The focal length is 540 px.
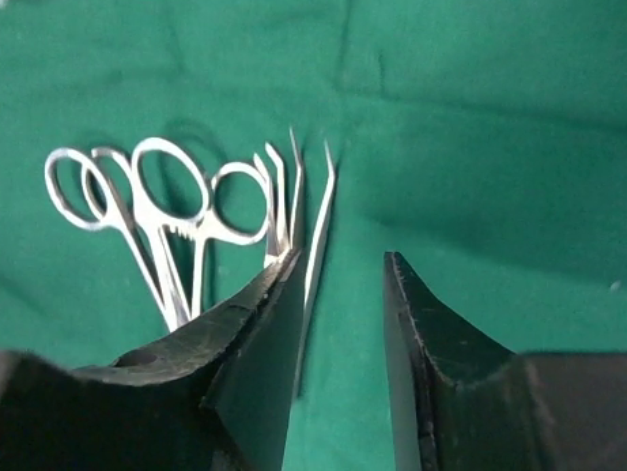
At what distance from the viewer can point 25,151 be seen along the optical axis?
0.680 feet

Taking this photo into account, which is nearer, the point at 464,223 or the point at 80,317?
the point at 464,223

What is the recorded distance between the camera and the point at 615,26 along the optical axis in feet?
0.398

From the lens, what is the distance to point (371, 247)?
0.176 metres

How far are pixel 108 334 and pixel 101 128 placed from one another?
0.318ft

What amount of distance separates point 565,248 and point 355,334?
0.079 metres

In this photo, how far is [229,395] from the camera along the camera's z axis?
0.072 metres

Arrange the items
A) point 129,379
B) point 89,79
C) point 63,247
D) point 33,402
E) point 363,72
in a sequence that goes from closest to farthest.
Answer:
point 33,402 < point 129,379 < point 363,72 < point 89,79 < point 63,247

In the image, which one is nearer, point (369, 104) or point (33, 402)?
point (33, 402)

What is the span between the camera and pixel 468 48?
0.445ft

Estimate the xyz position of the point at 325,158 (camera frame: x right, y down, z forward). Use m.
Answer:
(0.004, -0.024, 0.166)

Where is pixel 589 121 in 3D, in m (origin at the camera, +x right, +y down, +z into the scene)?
(0.073, -0.030, 0.134)

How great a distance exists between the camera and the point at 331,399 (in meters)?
0.216

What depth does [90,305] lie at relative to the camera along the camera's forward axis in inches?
9.35

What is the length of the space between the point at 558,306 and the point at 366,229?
0.065 meters

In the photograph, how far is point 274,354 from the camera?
0.343 ft

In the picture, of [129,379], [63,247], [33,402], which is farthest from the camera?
[63,247]

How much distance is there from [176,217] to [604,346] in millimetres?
149

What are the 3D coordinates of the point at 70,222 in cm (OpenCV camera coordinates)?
(-9.5, -0.5, 21.7)

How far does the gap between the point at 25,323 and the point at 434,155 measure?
0.208m

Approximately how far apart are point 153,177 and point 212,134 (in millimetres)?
31

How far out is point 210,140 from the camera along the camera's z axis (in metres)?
0.177

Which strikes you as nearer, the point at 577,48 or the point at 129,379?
the point at 129,379
